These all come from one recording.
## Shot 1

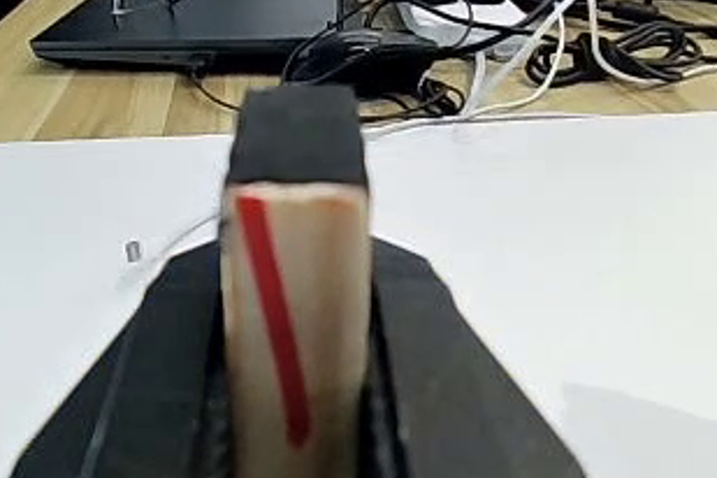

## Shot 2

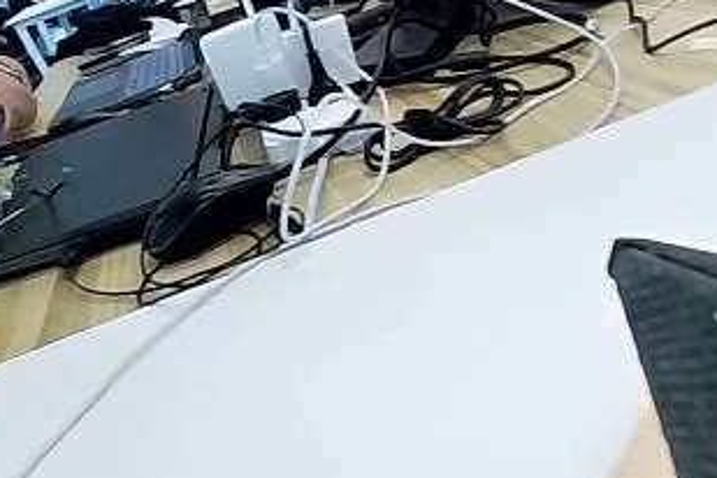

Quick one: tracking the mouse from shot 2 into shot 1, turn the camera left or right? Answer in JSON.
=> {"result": "right"}
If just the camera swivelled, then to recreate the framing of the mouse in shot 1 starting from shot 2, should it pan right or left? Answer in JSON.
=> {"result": "left"}
